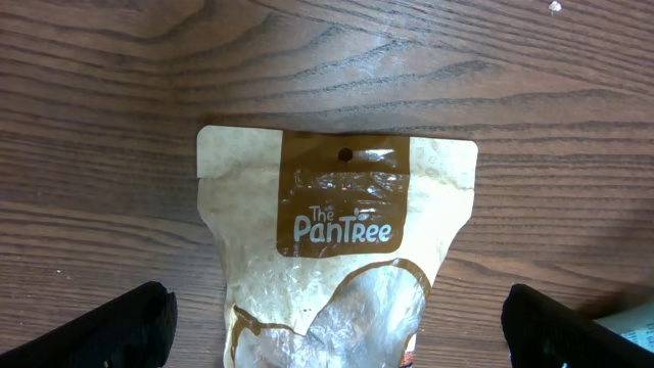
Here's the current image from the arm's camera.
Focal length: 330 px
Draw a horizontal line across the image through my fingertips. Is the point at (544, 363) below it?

yes

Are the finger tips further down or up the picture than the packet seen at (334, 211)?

down

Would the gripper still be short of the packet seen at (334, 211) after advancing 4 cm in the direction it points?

yes

